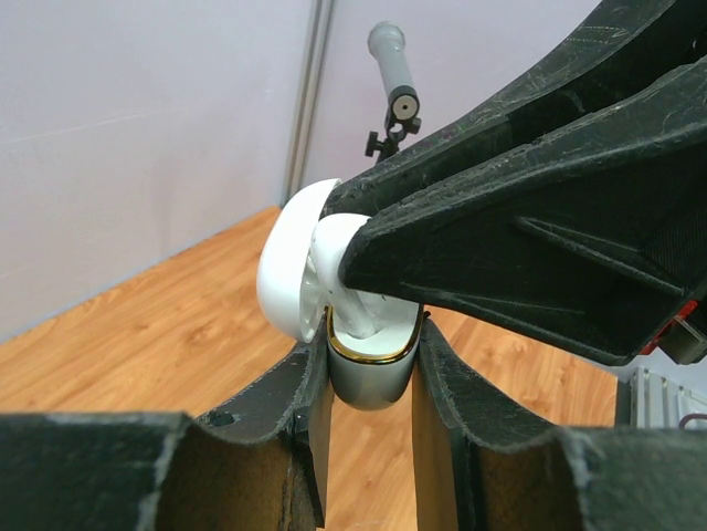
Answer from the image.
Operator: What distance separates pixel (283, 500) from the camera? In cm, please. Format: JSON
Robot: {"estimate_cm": 6.5}
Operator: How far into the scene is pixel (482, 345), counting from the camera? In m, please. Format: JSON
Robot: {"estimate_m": 0.757}
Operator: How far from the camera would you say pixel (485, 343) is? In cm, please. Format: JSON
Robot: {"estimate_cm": 76.3}
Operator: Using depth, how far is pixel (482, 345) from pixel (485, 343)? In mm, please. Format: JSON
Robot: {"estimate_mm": 9}
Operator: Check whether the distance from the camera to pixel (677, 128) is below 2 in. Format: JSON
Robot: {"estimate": false}
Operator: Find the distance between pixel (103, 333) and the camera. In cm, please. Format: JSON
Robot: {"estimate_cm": 61.7}
